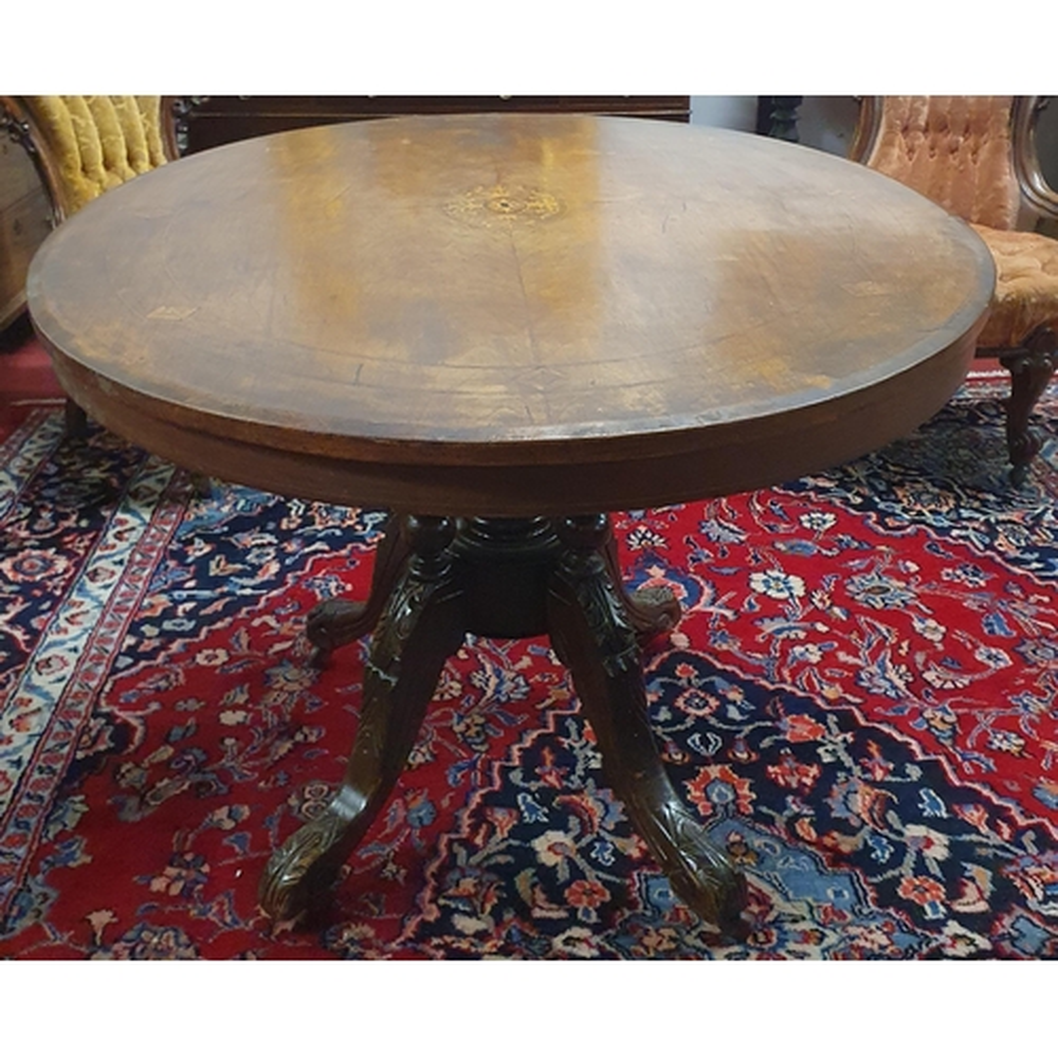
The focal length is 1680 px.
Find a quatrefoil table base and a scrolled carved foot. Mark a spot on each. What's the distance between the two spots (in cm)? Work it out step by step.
Quatrefoil table base: at (502, 604), depth ≈ 205.9 cm
Scrolled carved foot: at (625, 720), depth ≈ 202.0 cm
Offset in the image plane ≈ 20.2 cm
Depth offset = 205.9 - 202.0 = 3.9 cm
Total distance = sqrt(offset in the image plane^2 + depth offset^2) = sqrt(20.2^2 + 3.9^2) = 20.6 cm
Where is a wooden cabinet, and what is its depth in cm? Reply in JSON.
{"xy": [335, 108], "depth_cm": 360.6}
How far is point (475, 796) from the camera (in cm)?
218.4
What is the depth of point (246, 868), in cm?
206.9
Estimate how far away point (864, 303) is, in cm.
171.4
